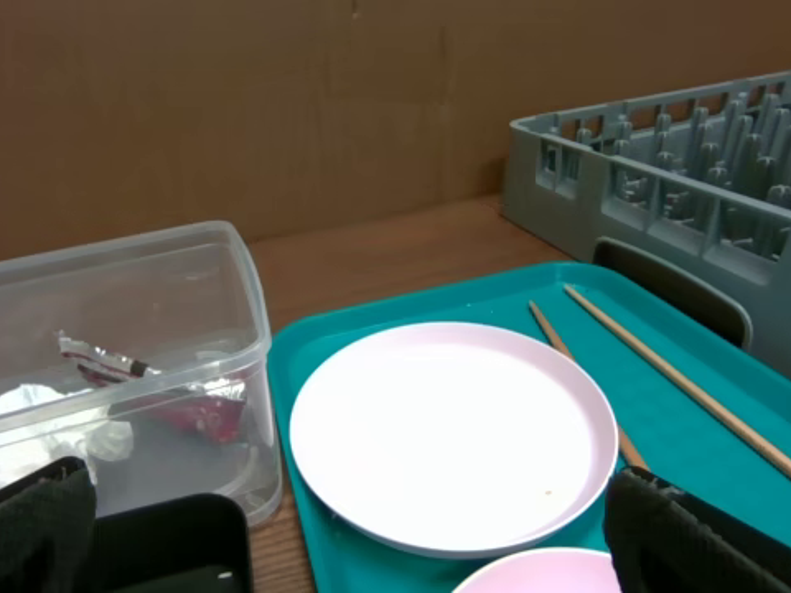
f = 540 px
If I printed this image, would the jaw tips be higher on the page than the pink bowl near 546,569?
yes

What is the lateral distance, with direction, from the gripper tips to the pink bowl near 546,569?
right 7.4 cm

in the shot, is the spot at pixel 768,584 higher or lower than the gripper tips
lower

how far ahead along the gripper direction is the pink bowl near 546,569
6.6 cm

